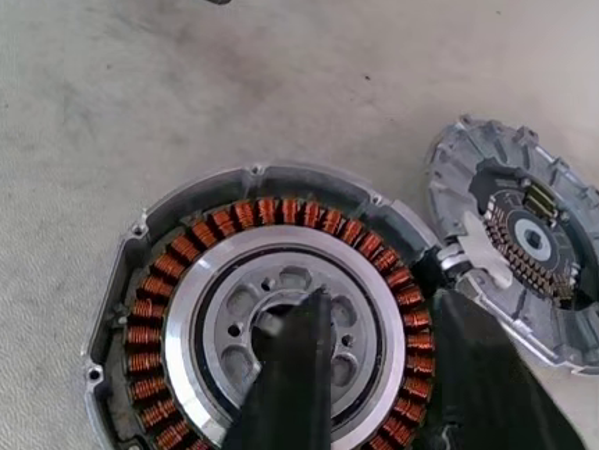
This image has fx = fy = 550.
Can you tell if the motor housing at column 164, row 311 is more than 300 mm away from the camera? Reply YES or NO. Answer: NO
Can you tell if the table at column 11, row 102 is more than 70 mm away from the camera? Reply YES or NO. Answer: YES
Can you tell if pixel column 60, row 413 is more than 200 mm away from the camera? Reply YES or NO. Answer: NO
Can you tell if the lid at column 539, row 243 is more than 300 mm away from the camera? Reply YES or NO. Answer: NO
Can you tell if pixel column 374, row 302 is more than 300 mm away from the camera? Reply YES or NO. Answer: NO
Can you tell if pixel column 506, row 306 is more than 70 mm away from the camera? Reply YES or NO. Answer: YES
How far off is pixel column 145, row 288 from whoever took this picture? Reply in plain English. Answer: It's roughly 124 mm from the lens.
